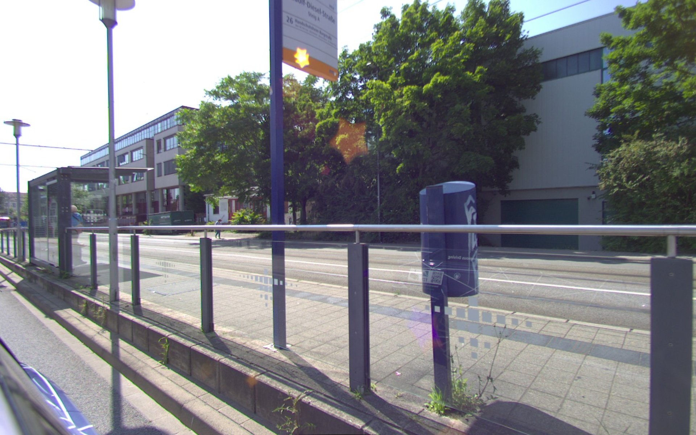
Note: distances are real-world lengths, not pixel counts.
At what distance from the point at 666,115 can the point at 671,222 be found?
606 inches

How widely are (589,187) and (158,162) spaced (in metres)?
55.6

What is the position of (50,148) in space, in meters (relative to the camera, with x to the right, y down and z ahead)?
(-23.22, -5.26, 28.71)

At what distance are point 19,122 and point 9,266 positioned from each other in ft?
14.8

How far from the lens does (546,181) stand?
1978 centimetres

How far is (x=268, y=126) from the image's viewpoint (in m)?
3.04

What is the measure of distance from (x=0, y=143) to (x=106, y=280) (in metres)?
29.2

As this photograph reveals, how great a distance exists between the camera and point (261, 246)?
64.7ft

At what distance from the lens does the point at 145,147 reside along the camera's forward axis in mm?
59607

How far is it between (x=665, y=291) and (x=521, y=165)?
16730mm

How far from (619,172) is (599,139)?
6.58m

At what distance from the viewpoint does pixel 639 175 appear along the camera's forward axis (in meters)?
13.0

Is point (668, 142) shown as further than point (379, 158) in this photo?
No

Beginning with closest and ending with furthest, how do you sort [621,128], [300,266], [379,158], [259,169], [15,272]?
1. [300,266]
2. [15,272]
3. [621,128]
4. [379,158]
5. [259,169]

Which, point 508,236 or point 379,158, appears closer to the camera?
point 379,158

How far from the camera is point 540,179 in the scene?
19942 mm

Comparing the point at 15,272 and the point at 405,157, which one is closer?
the point at 15,272

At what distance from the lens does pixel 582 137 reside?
18.6m

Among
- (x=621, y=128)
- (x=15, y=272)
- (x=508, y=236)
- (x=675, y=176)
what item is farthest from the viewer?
(x=508, y=236)

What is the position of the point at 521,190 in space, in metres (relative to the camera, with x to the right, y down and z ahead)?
(10.26, -1.45, 20.75)

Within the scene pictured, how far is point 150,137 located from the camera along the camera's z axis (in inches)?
2531

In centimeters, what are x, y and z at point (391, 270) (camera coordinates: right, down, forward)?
(110, 119, 811)

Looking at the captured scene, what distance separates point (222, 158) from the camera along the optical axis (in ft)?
97.0
